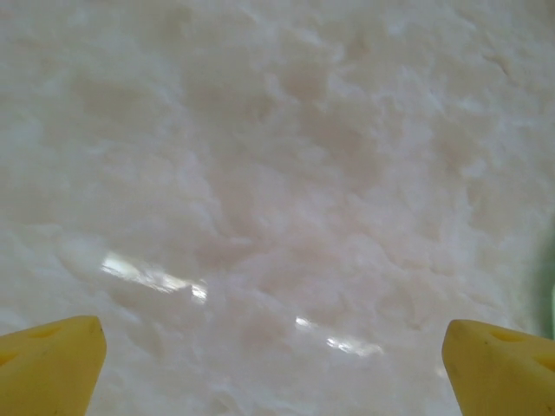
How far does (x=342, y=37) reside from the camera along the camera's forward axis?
281 millimetres

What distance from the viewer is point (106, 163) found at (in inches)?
9.34

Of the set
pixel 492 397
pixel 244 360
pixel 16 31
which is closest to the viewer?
pixel 492 397

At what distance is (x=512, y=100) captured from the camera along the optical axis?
29.2 cm

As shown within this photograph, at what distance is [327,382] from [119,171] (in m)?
0.20

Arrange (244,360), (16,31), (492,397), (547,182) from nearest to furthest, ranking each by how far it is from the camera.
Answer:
(492,397) → (244,360) → (16,31) → (547,182)

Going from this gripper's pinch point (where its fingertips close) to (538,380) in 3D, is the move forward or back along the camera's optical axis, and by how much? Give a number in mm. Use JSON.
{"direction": "back", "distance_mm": 31}

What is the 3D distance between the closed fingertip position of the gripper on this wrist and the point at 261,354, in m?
0.15

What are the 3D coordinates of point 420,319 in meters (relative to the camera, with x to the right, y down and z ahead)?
(0.108, 0.079, 0.246)

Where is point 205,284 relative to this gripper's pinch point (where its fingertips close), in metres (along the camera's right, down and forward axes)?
(-0.046, 0.016, 0.137)

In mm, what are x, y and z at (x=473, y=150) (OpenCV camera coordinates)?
(165, -50, 278)

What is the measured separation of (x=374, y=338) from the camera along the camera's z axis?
239 millimetres

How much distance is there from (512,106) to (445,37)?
0.08 metres

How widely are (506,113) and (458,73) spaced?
0.05m

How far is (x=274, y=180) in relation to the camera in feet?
0.82

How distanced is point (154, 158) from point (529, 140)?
30.7 centimetres

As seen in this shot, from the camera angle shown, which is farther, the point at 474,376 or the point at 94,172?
the point at 94,172

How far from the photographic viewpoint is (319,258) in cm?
24.5

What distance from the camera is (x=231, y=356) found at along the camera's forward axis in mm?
225

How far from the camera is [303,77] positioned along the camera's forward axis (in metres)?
0.27

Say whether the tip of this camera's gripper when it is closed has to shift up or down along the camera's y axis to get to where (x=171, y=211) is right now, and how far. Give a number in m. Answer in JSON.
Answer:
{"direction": "up", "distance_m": 0.034}

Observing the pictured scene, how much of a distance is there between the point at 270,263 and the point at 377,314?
0.08 metres

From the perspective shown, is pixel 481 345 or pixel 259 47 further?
pixel 259 47

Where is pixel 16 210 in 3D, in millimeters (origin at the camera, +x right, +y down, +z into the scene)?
(-169, -1, 224)

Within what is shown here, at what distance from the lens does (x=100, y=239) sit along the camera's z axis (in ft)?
0.75

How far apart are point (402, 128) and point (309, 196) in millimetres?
97
